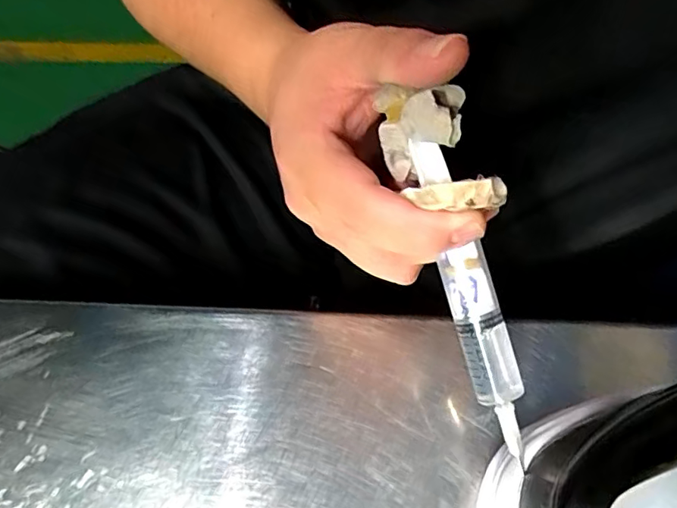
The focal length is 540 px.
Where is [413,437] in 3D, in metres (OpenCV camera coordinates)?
(0.033, 0.080, 0.233)

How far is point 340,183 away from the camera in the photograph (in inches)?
7.07

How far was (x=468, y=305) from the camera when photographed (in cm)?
18.2

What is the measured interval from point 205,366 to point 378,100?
0.145 m

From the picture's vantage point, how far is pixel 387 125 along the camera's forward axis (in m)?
0.187

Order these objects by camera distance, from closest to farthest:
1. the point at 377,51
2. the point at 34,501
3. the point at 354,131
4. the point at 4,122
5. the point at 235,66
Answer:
the point at 377,51 → the point at 354,131 → the point at 34,501 → the point at 235,66 → the point at 4,122

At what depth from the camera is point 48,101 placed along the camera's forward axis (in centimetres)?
132.4

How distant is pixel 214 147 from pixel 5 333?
0.568 ft

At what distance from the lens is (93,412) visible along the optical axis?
241 mm

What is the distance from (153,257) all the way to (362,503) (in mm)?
206

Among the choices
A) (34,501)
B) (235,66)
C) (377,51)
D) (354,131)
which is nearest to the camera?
(377,51)

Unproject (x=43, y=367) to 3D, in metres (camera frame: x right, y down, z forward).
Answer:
(-0.131, 0.051, 0.251)

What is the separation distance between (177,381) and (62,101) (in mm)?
1317

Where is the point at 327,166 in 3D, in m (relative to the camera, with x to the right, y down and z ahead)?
(-0.003, -0.030, 0.185)

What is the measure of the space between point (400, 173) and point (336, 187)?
0.085 ft

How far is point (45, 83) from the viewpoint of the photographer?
4.302 feet

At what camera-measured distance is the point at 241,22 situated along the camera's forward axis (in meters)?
0.268

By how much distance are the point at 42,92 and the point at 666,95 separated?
55.13 inches

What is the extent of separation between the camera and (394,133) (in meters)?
0.185

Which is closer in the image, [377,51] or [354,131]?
[377,51]

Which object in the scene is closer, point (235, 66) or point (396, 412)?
point (396, 412)

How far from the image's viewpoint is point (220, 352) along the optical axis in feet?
0.834

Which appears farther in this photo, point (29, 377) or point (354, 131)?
point (29, 377)
